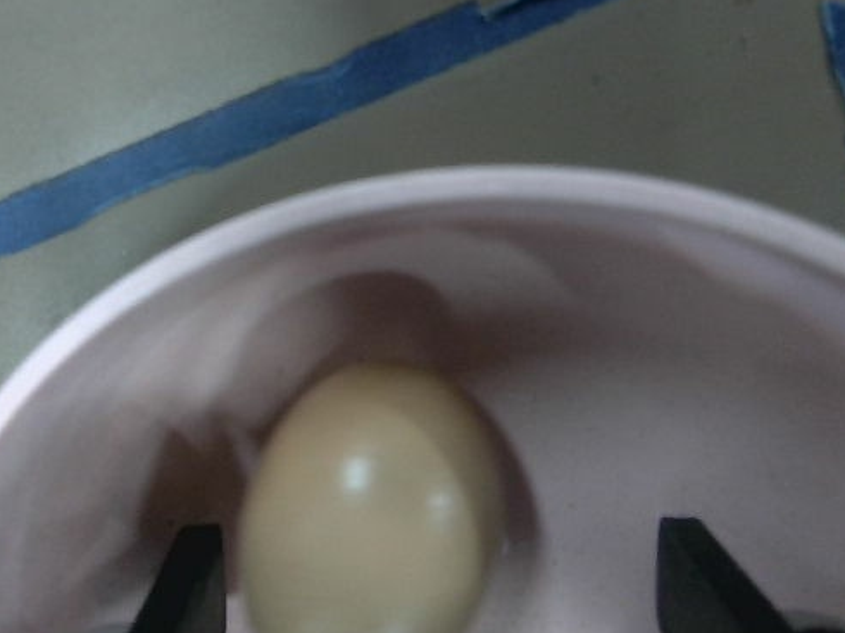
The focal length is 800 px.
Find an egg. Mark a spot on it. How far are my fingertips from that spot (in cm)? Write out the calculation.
Where the fingertips would meet: at (437, 552), depth: about 16.0 cm
Egg: at (363, 523), depth: about 14.4 cm
Forward = object depth - fingertip depth = 14.4 - 16.0 = -1.6 cm
Right of the fingertips: about -1.5 cm
Down from the fingertips: about -1.1 cm
Total distance = sqrt(forward^2 + right^2 + down^2) = sqrt((-1.6)^2 + (-1.5)^2 + (-1.1)^2) = 2.5 cm
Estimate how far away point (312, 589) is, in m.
0.142
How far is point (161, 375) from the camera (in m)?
0.150
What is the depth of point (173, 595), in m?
0.123
